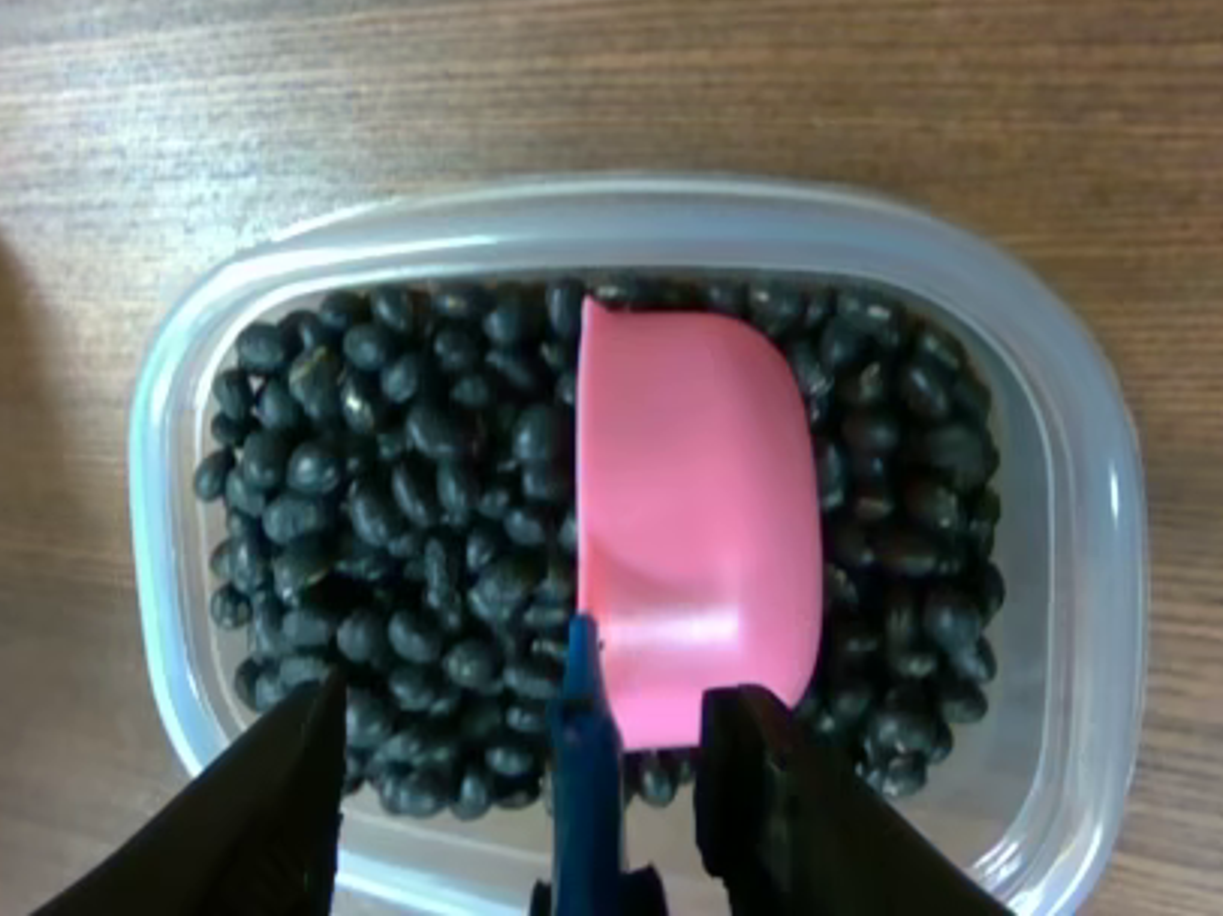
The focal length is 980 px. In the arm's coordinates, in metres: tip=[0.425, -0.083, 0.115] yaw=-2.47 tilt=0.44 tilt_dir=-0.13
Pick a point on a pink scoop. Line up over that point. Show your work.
Pink scoop: at (697, 447)
Going straight down, the gripper lands at: (635, 585)
Offset right in the image ≈ 0.007 m
Offset up in the image ≈ 0.018 m
Image right, in the arm's axes = (cos(yaw), sin(yaw)) = (cos(-2.47), sin(-2.47)) = (-0.783, -0.622)
Image up, in the arm's axes = (-sin(yaw), cos(yaw)) = (0.622, -0.783)
Move = offset right × image right + offset up × image up = 0.007 × (-0.783, -0.622) + 0.018 × (0.622, -0.783) = (0.006, -0.018) m
New position = tip + move = (0.425, -0.083) + (0.006, -0.018) = (0.431, -0.101) m
Length of the move = √(0.006² + (-0.018)²) = 0.019 m
Lined up to begin with (within 0.02 m)? 0.019 < 0.02, so yes
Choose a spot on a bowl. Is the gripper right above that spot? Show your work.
Bowl: at (1016, 809)
Going straight down, the gripper lands at: (635, 585)
Offset right in the image ≈ 0.052 m
Offset up in the image ≈ -0.032 m
Image right, in the arm's axes = (cos(yaw), sin(yaw)) = (cos(-2.47), sin(-2.47)) = (-0.783, -0.622)
Image up, in the arm's axes = (-sin(yaw), cos(yaw)) = (0.622, -0.783)
Move = offset right × image right + offset up × image up = 0.052 × (-0.783, -0.622) + (-0.032) × (0.622, -0.783) = (-0.061, -0.007) m
New position = tip + move = (0.425, -0.083) + (-0.061, -0.007) = (0.364, -0.090) m
Length of the move = √((-0.061)² + (-0.007)²) = 0.061 m
Lined up (within 0.02 m)? 0.061 ≥ 0.02, so no
